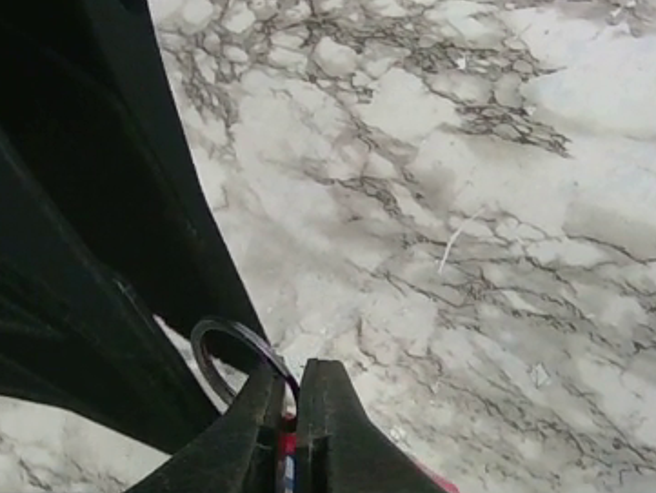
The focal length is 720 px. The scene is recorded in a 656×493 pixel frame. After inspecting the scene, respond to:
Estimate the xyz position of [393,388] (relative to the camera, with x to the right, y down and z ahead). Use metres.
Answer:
(0.031, 0.067, 0.333)

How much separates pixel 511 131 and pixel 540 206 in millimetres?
50

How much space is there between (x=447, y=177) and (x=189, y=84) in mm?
206

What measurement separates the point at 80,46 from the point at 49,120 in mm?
18

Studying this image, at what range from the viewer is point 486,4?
1.415 ft

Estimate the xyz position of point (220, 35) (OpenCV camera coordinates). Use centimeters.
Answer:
(-7.4, -14.6, 50.5)

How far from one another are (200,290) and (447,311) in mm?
218

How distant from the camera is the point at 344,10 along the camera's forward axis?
47.3cm

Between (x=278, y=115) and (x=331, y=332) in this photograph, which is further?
(x=278, y=115)

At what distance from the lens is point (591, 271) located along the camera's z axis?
1.073 feet

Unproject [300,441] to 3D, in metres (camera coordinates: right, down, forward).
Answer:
(-0.004, 0.027, 0.098)

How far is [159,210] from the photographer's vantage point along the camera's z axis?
132 millimetres

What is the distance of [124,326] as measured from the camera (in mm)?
117

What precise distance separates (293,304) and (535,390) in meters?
0.131

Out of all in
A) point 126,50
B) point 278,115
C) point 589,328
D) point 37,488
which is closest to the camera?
point 126,50

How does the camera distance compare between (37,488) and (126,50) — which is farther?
(37,488)

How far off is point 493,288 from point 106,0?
0.848 feet

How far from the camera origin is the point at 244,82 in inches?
18.60

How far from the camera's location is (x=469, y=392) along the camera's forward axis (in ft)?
1.047

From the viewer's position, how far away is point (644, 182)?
0.339 m

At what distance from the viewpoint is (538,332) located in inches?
12.68

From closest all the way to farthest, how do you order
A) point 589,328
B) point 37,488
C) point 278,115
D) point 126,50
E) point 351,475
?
point 351,475 → point 126,50 → point 589,328 → point 37,488 → point 278,115

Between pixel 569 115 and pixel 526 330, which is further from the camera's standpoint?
pixel 569 115
